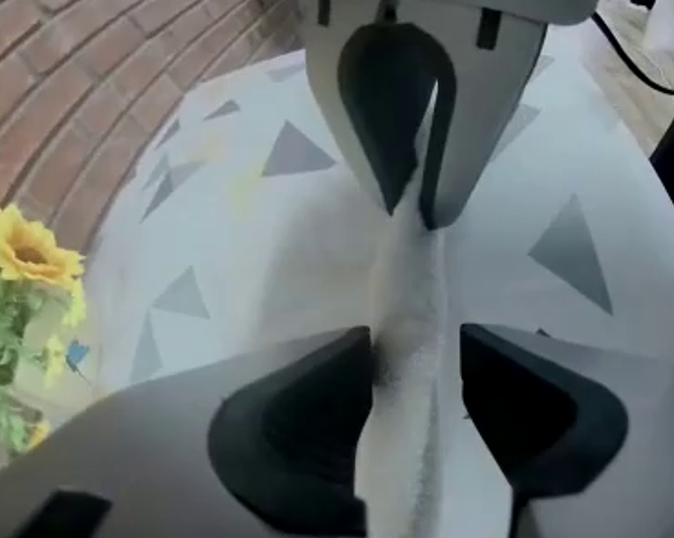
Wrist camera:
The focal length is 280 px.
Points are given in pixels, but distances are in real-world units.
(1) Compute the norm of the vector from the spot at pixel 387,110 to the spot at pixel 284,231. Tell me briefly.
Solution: About 4.9 inches, straight-line.
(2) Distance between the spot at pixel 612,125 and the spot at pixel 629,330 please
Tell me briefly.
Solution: Looks like 6.4 inches.
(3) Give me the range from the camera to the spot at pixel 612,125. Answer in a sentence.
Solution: It's roughly 4.9 inches from the lens.
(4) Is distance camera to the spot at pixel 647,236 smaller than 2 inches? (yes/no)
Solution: No
